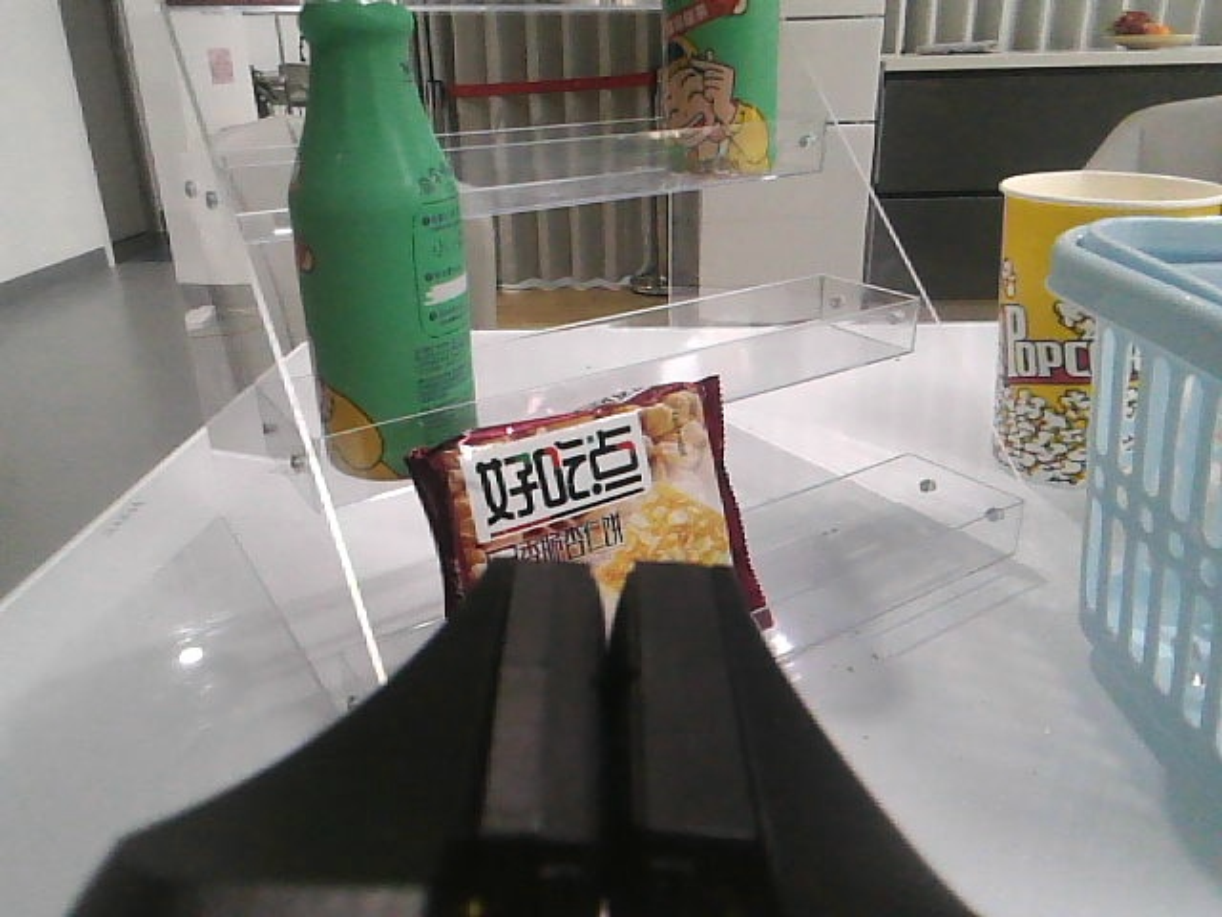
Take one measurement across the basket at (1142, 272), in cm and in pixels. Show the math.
Real size ≈ 20.6 cm
Opposite edges: (1135, 218), (1135, 717)
Size in the image = 717 − 218 = 499 px
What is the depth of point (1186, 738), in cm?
34.7
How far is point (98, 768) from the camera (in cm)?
38.2
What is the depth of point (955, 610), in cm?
46.7
